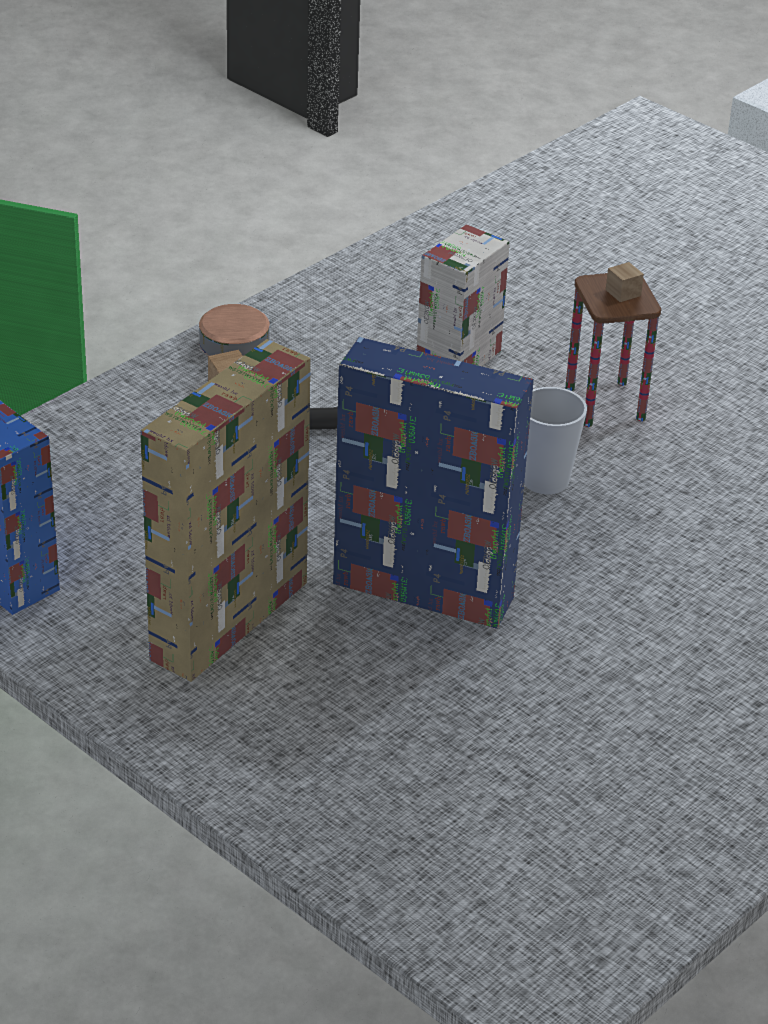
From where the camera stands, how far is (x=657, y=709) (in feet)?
7.438

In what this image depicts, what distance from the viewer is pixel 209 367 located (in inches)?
105.07

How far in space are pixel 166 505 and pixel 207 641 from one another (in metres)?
0.182

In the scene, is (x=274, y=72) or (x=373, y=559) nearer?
(x=373, y=559)

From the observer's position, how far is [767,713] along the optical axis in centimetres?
226.8

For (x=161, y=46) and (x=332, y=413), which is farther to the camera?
(x=161, y=46)

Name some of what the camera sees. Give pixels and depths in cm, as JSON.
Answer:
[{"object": "box", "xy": [226, 507], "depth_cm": 219.9}]

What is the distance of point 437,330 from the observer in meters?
2.679

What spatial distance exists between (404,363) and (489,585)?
25.6 centimetres

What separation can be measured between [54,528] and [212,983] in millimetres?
898

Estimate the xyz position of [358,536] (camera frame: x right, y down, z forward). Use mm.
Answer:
(-27, 25, 2351)

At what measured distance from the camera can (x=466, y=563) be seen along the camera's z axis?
231.8 cm

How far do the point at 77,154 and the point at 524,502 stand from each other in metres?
2.429

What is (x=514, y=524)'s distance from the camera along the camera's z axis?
2.306 m

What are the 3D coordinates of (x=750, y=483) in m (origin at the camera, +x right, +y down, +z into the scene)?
(0.417, -0.032, 2.569)

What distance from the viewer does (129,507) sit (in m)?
2.495

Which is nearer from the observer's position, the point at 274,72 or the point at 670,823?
the point at 670,823

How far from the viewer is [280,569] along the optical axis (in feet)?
7.680
